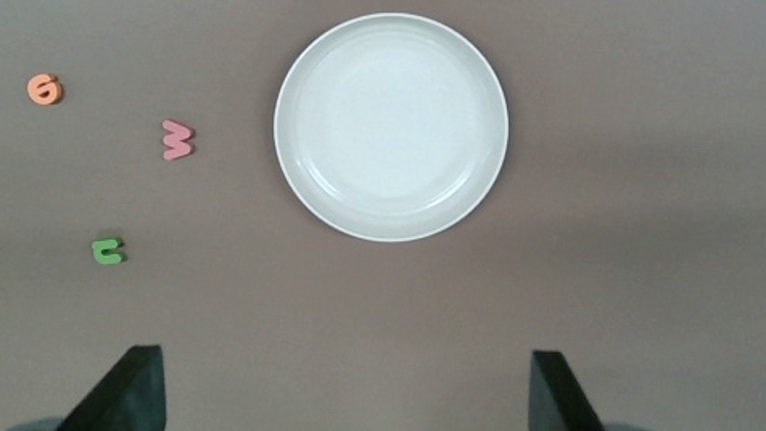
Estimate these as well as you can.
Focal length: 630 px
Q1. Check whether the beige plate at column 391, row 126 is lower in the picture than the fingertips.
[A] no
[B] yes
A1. A

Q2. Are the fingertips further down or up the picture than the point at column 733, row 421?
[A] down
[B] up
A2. B

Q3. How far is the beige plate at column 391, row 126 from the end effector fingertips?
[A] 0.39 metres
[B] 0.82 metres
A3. A

